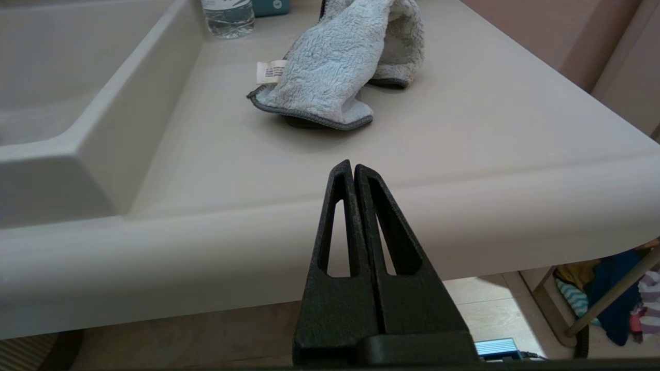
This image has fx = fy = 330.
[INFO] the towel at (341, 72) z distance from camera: 25 cm
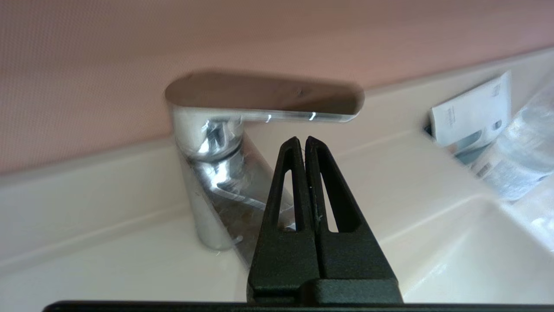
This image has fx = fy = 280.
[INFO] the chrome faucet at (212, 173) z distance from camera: 18 cm
